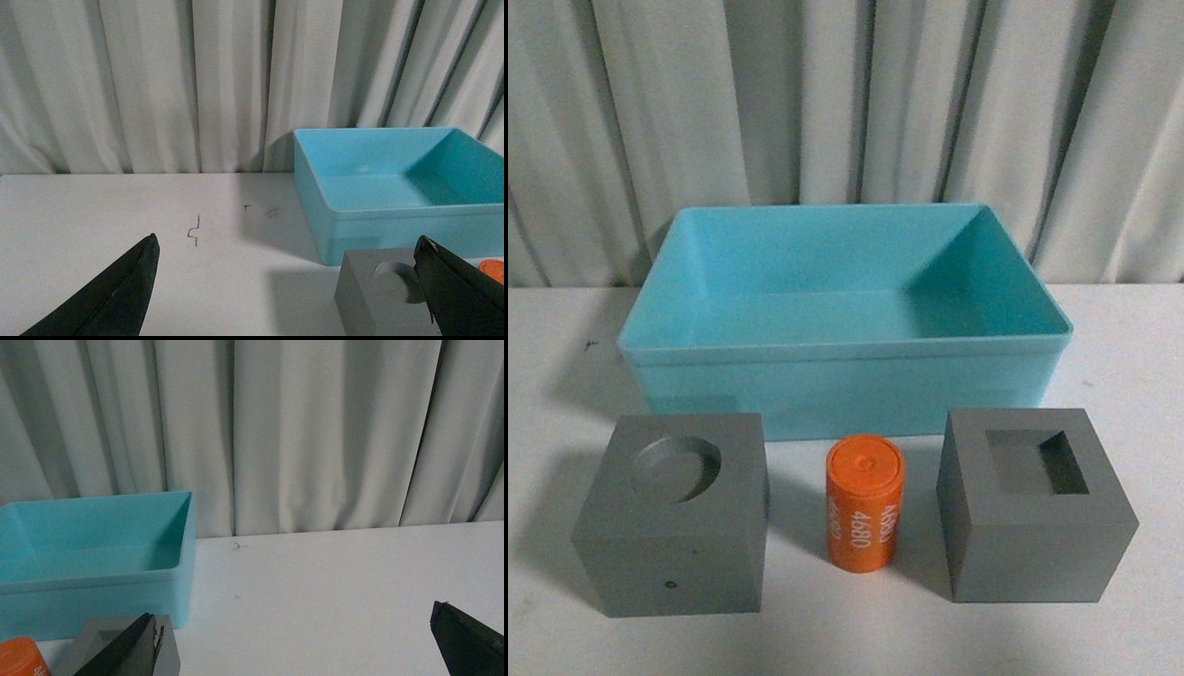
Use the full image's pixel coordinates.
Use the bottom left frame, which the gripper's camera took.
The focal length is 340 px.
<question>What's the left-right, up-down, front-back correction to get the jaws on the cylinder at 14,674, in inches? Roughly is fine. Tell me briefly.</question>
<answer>Should be 9 in left, 8 in down and 5 in forward.</answer>
